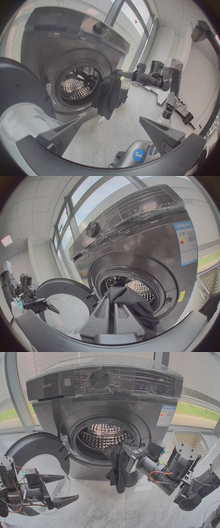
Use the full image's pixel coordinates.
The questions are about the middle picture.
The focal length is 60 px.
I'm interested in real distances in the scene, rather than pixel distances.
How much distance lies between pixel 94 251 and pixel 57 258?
3688mm

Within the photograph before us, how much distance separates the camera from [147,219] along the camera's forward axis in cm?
10.8

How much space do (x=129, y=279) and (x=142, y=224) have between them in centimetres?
51.0

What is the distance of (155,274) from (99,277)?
0.765 ft

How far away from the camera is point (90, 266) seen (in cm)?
28.5

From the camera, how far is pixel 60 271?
2.633m

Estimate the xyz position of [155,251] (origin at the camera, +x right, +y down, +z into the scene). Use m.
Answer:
(0.118, -0.031, 0.129)

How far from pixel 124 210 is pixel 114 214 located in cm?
3.1

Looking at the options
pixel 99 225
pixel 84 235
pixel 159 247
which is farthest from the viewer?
pixel 84 235

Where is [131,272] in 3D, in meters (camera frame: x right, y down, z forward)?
(0.072, 0.028, 0.192)

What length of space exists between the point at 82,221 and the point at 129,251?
1.490 meters

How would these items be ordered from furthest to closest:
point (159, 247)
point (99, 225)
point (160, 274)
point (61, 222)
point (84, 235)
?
1. point (61, 222)
2. point (84, 235)
3. point (99, 225)
4. point (160, 274)
5. point (159, 247)

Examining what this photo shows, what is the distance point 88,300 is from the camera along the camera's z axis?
0.324m

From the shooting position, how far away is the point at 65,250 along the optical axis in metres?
2.005

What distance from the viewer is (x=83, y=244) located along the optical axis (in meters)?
0.247

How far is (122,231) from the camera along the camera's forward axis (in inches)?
5.92

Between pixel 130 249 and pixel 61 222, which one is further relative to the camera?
pixel 61 222

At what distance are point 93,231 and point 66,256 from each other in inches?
104.03

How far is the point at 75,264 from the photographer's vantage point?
0.371m

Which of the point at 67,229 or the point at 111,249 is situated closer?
the point at 111,249

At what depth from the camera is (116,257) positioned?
0.199 meters

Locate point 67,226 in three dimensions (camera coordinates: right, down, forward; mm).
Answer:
(-1315, -1167, 1407)

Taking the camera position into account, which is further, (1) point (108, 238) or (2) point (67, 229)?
(2) point (67, 229)
